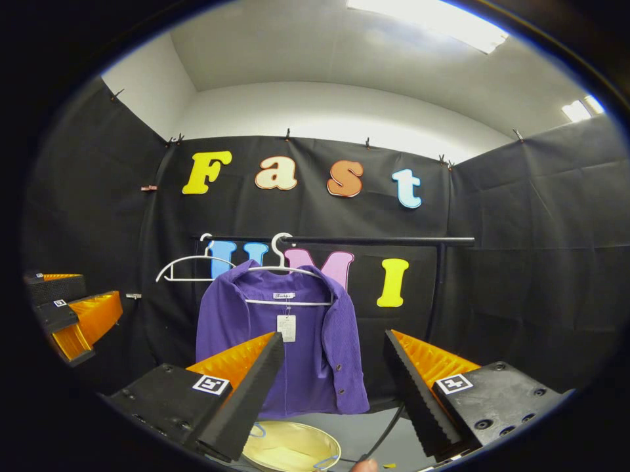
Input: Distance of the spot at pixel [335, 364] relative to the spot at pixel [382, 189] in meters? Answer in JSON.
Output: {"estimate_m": 1.062}
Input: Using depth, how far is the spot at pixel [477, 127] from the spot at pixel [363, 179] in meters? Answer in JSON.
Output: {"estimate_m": 2.274}
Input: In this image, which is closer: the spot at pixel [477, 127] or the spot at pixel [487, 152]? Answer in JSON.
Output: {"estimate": "spot at pixel [487, 152]"}
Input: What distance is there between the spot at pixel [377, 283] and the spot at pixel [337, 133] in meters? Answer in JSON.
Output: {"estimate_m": 1.184}
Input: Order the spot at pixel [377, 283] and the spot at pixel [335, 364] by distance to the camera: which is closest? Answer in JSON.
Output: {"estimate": "spot at pixel [335, 364]"}
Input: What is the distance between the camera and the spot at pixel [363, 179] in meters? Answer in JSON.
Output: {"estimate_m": 1.183}
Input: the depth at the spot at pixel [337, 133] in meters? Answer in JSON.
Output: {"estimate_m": 1.349}
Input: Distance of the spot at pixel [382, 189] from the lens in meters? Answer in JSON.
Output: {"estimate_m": 1.180}
